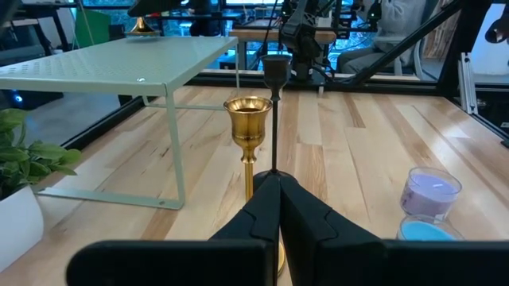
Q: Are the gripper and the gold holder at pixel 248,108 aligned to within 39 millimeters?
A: yes
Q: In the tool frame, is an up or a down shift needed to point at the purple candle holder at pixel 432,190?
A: down
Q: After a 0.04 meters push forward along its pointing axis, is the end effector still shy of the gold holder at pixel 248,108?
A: yes
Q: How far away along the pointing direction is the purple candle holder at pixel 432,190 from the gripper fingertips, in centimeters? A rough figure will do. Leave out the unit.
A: 16
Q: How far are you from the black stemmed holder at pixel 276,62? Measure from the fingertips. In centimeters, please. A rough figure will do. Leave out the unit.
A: 19
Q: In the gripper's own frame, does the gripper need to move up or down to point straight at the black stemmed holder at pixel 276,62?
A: up
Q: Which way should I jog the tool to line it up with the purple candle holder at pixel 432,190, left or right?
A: right
